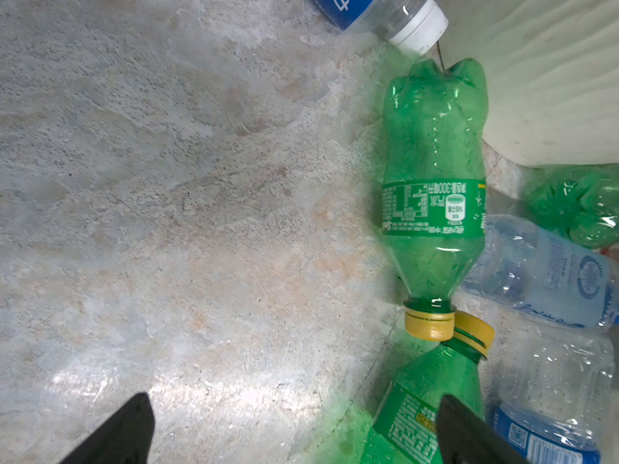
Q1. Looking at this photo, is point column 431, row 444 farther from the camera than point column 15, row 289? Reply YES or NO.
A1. YES

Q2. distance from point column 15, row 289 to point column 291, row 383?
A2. Approx. 16.6 cm

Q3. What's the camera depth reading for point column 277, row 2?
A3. Approx. 20.2 cm

